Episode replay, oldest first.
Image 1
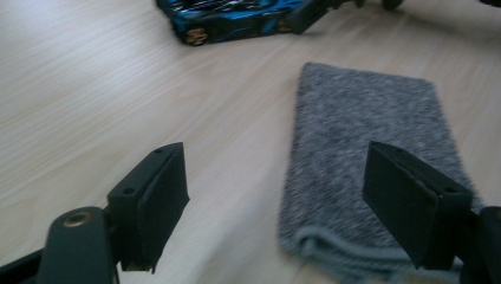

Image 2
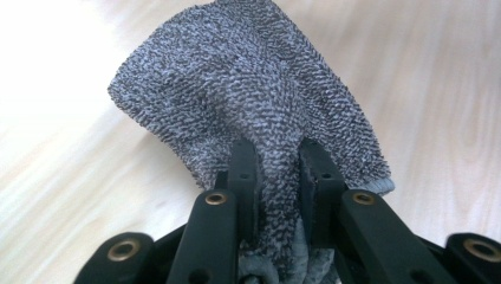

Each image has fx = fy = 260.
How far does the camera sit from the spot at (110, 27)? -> 8.4 inches
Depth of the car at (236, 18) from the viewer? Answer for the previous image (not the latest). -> 9.2 inches
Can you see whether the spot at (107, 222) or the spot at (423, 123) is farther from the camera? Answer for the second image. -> the spot at (423, 123)
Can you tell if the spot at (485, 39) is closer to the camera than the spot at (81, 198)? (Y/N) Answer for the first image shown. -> N
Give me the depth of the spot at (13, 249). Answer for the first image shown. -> 5.4 inches
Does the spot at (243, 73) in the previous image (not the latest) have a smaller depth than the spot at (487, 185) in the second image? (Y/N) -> N
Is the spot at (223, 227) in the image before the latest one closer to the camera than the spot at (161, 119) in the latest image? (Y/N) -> N
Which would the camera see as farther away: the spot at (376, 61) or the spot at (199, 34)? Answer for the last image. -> the spot at (376, 61)
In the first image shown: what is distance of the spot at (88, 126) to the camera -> 7.4 inches
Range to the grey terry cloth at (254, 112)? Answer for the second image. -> 3.4 inches
